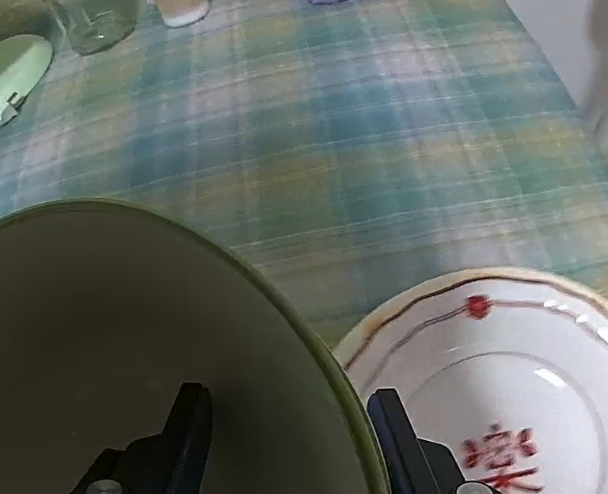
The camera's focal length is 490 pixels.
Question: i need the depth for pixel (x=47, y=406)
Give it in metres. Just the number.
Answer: 0.117

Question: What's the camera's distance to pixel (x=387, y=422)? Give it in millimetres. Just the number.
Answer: 96

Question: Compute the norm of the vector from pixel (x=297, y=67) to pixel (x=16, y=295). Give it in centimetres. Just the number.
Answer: 34.8

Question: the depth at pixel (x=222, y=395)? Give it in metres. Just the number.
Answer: 0.112

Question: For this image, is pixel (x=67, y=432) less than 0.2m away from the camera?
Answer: Yes.

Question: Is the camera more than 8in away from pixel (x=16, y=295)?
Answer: No.

